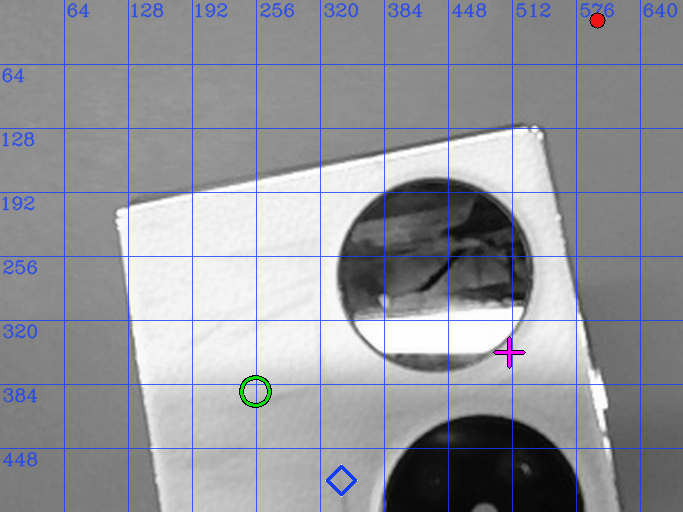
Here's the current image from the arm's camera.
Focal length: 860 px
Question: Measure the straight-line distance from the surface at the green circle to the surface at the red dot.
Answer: Around 22.7 centimeters

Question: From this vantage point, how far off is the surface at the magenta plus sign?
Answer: Around 13.6 centimeters

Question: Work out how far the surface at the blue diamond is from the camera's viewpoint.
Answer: Around 13.7 centimeters

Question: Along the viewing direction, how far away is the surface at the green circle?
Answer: Around 14.2 centimeters

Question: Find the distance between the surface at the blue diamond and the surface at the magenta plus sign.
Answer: Around 3.4 centimeters

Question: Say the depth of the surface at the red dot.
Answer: Around 30.8 centimeters

